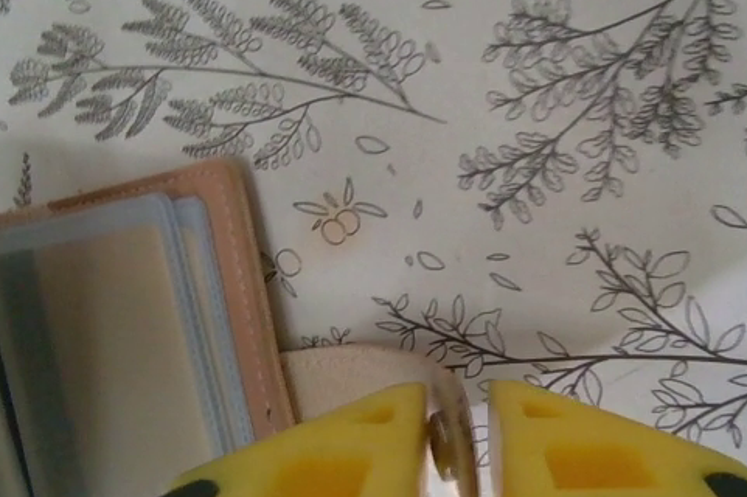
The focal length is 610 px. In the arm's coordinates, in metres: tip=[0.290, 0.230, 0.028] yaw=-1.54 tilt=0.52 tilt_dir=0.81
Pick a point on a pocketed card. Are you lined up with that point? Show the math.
Pocketed card: at (90, 289)
Going straight down, the gripper lands at: (491, 374)
Gap right in the image: about -0.075 m
Gap up in the image: about 0.014 m
Image right, in the arm's axes = (cos(yaw), sin(yaw)) = (cos(-1.54), sin(-1.54)) = (0.031, -1.000)
Image up, in the arm's axes = (-sin(yaw), cos(yaw)) = (1.000, 0.031)
Move = gap right * image right + gap up * image up = -0.075 * (0.031, -1.000) + 0.014 * (1.000, 0.031) = (0.012, 0.075) m
New position = tip + move = (0.290, 0.230) + (0.012, 0.075) = (0.302, 0.305) m
Length of the move = sqrt(0.012^2 + 0.075^2) = 0.076 m
Lined up (within 0.02 m)? 0.076 >= 0.02, so no
